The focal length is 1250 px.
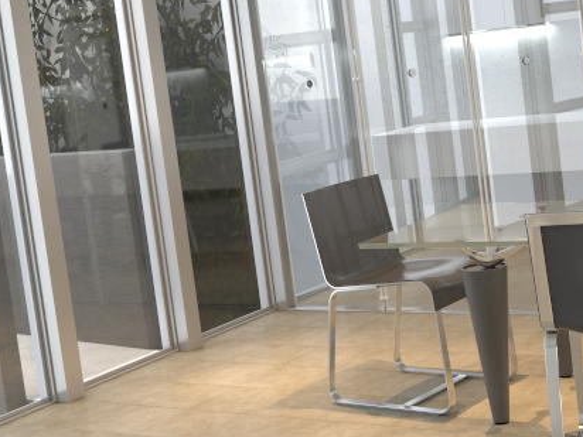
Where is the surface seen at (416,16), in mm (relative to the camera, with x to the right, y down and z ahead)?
(667, -1079, 6657)

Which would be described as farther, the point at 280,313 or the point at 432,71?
the point at 280,313

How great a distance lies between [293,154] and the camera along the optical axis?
7.30 meters

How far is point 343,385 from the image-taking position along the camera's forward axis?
572cm

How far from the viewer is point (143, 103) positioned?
6614 millimetres

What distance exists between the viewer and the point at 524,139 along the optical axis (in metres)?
6.44

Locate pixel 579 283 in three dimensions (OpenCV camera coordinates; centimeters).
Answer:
(92, 21, 401)

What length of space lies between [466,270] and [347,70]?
241 centimetres

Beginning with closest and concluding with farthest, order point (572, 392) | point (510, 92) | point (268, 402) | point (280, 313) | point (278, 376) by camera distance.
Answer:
1. point (572, 392)
2. point (268, 402)
3. point (278, 376)
4. point (510, 92)
5. point (280, 313)

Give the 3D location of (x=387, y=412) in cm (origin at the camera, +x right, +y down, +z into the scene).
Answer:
(39, 80, 523)

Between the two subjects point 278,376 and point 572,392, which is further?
point 278,376

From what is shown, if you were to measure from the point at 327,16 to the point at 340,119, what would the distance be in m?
0.58

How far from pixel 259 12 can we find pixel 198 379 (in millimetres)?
2291

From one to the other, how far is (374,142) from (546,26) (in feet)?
3.91

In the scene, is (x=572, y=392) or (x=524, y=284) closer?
(x=572, y=392)

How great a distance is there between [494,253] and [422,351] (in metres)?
1.46

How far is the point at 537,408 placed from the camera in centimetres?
504

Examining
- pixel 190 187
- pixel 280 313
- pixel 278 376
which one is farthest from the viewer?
pixel 280 313

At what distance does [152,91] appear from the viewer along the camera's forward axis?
21.6 ft

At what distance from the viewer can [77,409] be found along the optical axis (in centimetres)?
589

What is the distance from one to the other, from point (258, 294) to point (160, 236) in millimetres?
959

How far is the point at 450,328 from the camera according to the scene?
652cm

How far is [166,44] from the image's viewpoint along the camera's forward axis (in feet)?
22.4
